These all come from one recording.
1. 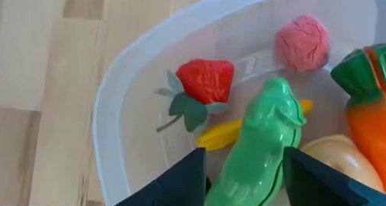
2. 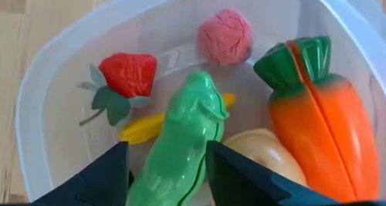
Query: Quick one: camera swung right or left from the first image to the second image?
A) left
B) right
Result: B
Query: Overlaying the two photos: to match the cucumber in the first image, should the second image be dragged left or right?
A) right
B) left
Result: A
